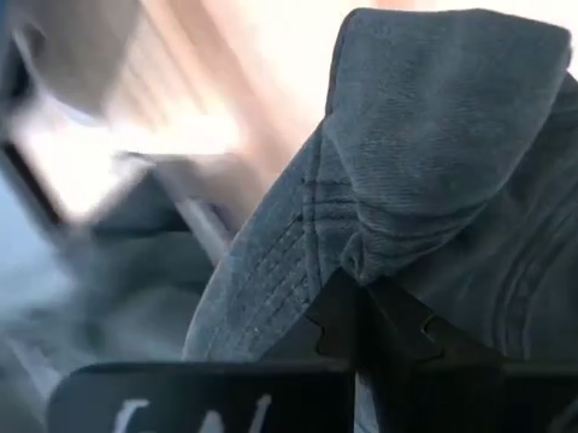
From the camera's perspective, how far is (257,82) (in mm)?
307

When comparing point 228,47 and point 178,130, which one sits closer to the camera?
point 228,47

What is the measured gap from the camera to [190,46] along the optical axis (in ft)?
1.068

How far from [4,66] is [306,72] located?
209 mm

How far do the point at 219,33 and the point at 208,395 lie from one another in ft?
1.058

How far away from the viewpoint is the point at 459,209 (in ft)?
0.295

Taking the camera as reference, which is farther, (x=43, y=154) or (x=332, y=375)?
(x=43, y=154)

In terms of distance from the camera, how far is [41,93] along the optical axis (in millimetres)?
408

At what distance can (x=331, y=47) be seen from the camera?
0.905ft

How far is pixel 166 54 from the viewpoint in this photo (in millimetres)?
337

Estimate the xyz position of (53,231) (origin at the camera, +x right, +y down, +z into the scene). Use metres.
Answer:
(-0.250, 0.016, 0.438)

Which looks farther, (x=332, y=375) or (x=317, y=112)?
(x=317, y=112)

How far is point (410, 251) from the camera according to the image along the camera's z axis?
0.300ft

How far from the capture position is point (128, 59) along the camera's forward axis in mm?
354

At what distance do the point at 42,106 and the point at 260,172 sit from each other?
0.251 metres

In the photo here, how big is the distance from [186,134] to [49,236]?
0.209 metres

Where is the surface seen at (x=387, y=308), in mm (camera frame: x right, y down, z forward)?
(20, 19, 77)
